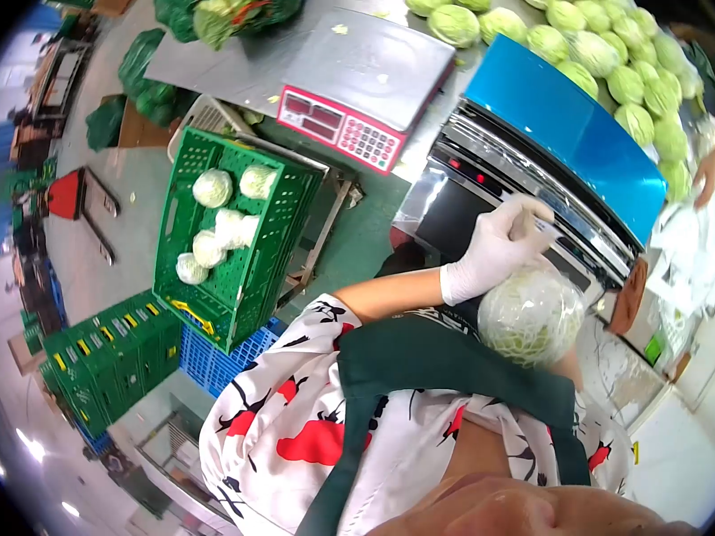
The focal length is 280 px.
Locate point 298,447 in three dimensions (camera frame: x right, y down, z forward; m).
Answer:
(-0.044, 0.127, 0.162)

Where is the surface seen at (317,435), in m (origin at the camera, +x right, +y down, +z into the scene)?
(-0.030, 0.122, 0.173)

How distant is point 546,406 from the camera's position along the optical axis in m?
0.178

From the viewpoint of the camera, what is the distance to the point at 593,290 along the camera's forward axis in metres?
0.428

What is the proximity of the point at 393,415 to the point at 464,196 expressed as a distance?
413 millimetres

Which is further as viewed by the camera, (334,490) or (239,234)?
(239,234)

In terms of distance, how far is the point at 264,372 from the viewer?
0.207 meters

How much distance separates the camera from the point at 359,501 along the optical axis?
13.4cm

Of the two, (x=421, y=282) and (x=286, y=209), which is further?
(x=286, y=209)

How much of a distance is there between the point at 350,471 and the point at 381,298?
0.725 ft

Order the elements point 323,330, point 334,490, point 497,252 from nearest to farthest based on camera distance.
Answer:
point 334,490 → point 497,252 → point 323,330

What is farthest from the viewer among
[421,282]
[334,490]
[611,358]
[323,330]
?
[611,358]

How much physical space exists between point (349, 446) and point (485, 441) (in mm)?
111

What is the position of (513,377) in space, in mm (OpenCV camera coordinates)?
(138, 99, 204)

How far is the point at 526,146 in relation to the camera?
0.363m

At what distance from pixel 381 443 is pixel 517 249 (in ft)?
0.738

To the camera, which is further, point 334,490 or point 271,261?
point 271,261

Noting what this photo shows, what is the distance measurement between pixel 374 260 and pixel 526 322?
1.140 m

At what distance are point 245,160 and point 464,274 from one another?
80.5 cm

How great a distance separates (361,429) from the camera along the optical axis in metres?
0.177

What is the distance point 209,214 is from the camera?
0.891 meters

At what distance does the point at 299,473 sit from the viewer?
14.6 centimetres

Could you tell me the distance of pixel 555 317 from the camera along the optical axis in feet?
0.683
